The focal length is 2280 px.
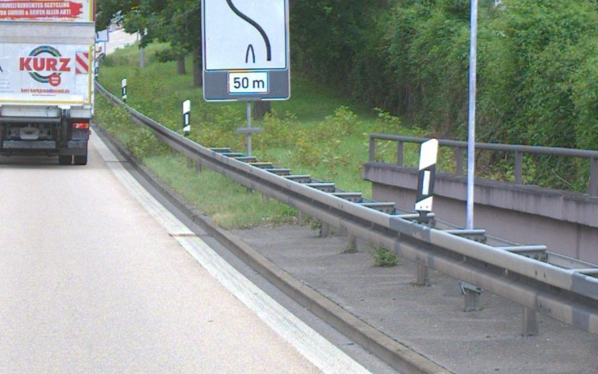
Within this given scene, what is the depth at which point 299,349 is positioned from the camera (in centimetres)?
1606

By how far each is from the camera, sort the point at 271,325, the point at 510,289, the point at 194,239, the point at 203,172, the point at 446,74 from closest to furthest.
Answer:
1. the point at 510,289
2. the point at 271,325
3. the point at 194,239
4. the point at 203,172
5. the point at 446,74

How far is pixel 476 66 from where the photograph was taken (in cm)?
4937

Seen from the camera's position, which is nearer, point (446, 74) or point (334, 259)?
point (334, 259)

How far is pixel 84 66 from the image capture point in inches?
1732

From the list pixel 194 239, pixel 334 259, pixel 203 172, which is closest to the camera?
pixel 334 259

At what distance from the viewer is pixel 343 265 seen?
22199mm

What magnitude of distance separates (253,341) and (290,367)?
175cm

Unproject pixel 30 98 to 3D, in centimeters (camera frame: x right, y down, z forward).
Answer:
(-517, -170, 4370)

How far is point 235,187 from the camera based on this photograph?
34.4 m

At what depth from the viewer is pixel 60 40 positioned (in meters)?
43.9

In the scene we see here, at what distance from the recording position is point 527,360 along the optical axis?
1436 centimetres

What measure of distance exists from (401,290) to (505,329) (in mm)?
3115

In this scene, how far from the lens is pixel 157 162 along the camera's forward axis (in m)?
45.2

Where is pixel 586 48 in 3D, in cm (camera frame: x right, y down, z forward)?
(484, -232, 3869)

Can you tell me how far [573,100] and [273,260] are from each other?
45.9 feet

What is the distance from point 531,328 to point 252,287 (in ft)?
18.0

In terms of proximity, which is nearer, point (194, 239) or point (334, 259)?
point (334, 259)

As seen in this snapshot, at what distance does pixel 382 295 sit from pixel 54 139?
86.1ft

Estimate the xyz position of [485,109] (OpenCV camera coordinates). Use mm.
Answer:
(3893, -1604, 47871)

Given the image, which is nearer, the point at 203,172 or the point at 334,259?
the point at 334,259

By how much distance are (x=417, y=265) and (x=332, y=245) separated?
3.47 meters

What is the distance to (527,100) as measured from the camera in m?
42.9
